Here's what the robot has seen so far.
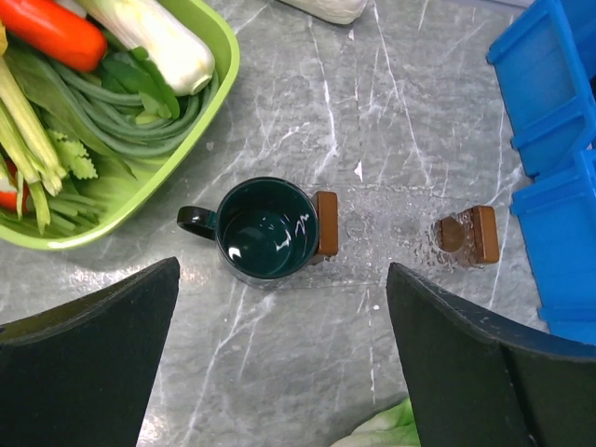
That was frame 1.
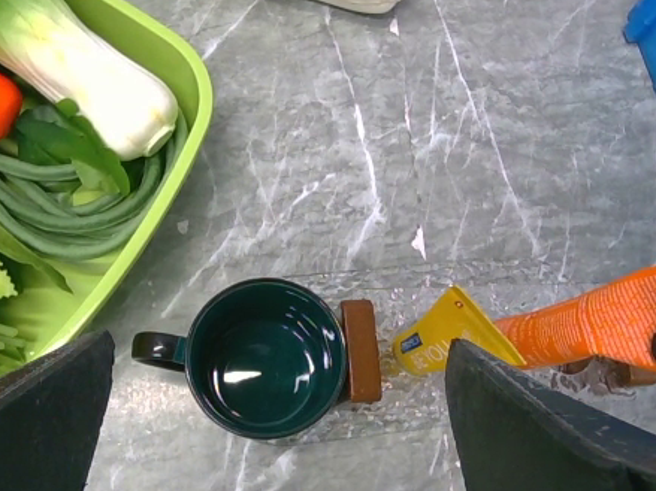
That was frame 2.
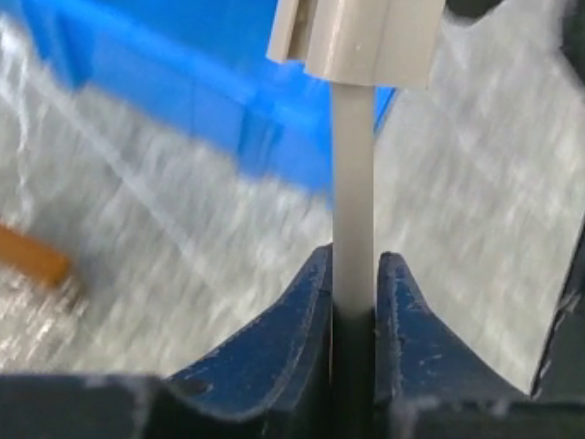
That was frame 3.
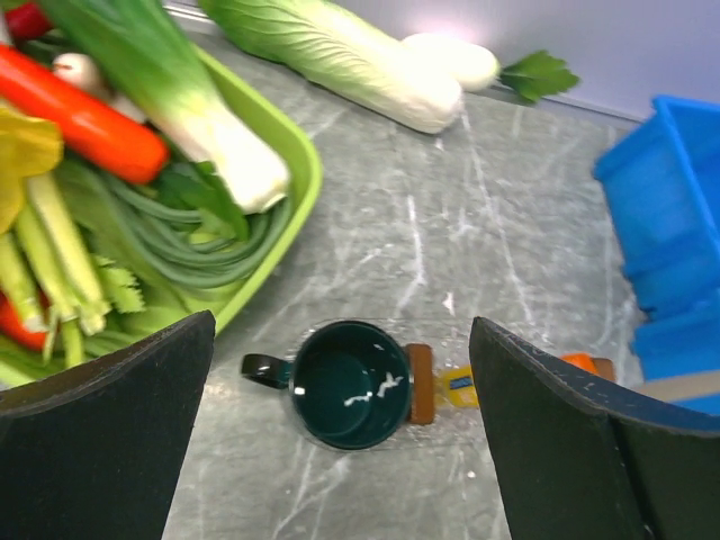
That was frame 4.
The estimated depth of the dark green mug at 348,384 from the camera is 38.1 centimetres.
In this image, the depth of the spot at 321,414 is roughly 36.5 centimetres.
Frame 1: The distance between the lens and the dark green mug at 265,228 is 38.5 centimetres.
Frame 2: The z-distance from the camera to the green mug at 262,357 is 38.9 centimetres.
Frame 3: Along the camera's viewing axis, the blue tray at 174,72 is 39.3 centimetres out.
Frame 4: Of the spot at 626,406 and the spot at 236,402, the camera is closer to the spot at 626,406.
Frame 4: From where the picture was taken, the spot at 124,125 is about 33.6 centimetres away.
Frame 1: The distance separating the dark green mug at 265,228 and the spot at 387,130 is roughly 21.0 centimetres.
